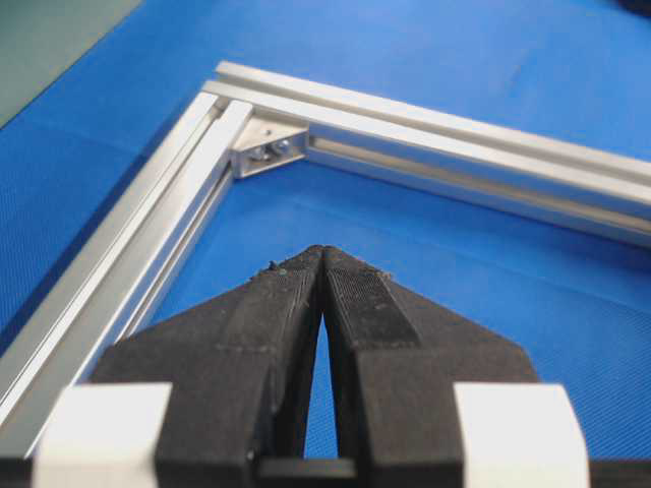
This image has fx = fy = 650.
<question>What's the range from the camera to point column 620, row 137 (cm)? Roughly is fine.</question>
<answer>36 cm</answer>
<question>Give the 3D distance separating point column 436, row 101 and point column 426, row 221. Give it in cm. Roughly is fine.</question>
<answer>10 cm</answer>
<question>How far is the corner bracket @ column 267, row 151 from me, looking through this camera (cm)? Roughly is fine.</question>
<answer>32 cm</answer>
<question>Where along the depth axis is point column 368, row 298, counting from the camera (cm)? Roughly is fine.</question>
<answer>10 cm</answer>
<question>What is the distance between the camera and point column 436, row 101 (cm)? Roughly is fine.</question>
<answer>37 cm</answer>
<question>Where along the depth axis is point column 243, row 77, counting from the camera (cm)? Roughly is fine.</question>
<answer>34 cm</answer>
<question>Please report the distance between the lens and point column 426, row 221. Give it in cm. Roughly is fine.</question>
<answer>31 cm</answer>
